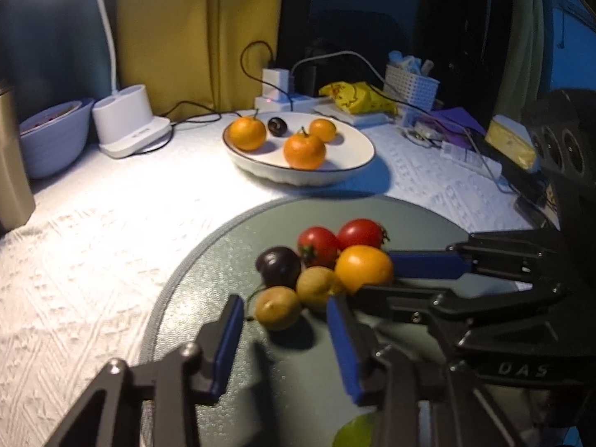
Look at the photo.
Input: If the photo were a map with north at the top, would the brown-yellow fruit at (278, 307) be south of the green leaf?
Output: no
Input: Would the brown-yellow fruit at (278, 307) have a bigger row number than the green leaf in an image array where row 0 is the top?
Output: no
